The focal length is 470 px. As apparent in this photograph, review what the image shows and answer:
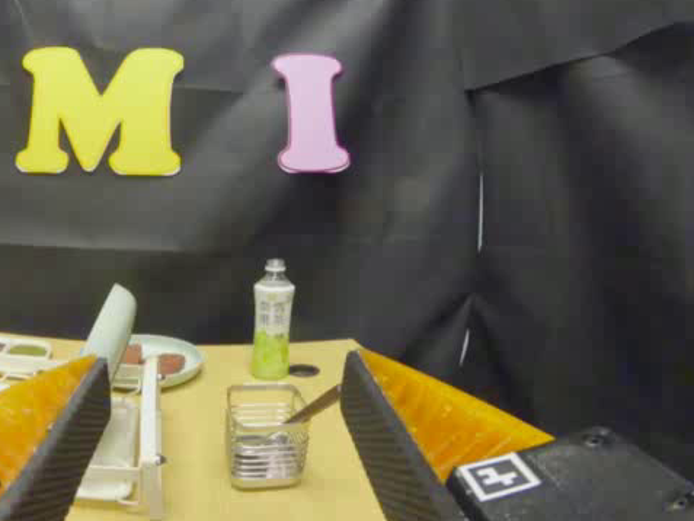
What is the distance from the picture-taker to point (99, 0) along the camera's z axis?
2.471 feet

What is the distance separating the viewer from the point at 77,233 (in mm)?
823

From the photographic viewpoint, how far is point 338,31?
3.205 feet

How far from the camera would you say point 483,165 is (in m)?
1.107

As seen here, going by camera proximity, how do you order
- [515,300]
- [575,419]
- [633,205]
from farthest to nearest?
[515,300] → [575,419] → [633,205]

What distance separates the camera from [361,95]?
100.9 cm

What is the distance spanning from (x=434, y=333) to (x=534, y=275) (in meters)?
0.320

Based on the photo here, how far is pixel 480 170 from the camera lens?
1.131m

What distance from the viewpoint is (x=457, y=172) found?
111.2 cm

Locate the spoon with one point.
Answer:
[314,406]

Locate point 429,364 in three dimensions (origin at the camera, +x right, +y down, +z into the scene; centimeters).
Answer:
(22.4, 31.2, 118.2)

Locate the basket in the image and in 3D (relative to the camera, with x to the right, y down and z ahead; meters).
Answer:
[265,437], at (-0.060, 0.180, 0.380)

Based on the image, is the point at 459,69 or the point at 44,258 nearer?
the point at 44,258

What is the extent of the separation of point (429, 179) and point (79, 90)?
821 mm

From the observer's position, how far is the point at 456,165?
1.108 meters

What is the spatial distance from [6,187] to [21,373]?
1.585 feet

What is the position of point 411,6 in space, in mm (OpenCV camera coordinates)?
(205, -730, 1045)

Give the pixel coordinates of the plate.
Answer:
[111, 328]

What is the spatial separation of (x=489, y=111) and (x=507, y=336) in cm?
60.8

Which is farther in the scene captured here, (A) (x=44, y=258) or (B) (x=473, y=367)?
(B) (x=473, y=367)
